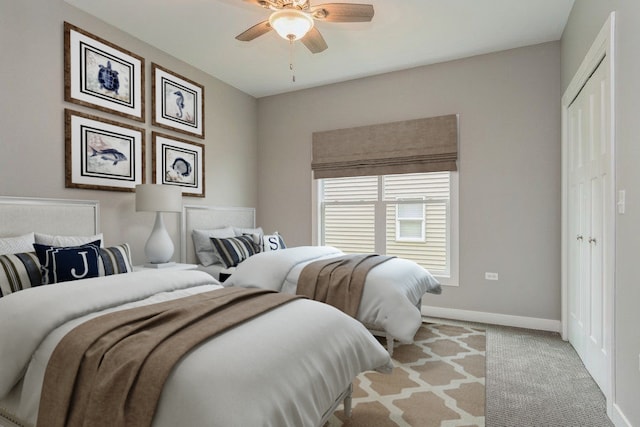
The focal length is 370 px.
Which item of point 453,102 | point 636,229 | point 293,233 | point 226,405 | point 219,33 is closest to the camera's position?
point 226,405

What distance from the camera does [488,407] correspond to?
220 centimetres

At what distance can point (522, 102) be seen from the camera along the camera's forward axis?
3.78m

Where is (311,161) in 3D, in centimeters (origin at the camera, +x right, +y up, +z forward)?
(-11, 70, 493)

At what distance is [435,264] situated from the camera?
4.24 meters

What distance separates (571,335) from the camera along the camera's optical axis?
127 inches

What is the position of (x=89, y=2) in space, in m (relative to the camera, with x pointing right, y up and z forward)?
(-1.86, 1.70, 2.96)

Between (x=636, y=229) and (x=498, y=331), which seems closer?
(x=636, y=229)

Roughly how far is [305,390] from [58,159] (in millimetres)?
2764

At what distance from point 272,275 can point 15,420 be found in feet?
5.89

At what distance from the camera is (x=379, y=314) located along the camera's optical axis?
2754mm

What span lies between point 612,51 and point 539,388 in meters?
2.12

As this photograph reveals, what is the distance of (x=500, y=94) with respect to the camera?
3.87 m

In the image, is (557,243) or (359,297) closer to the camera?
(359,297)

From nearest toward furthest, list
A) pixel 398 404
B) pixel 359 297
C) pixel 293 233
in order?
pixel 398 404
pixel 359 297
pixel 293 233

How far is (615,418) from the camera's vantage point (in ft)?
6.59

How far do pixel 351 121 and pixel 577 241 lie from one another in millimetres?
2763

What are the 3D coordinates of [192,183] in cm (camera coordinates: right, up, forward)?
(-145, 34, 416)

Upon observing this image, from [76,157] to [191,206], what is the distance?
1.31 meters

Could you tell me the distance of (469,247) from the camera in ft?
13.3

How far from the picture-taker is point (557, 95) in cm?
362

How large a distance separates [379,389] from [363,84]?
139 inches
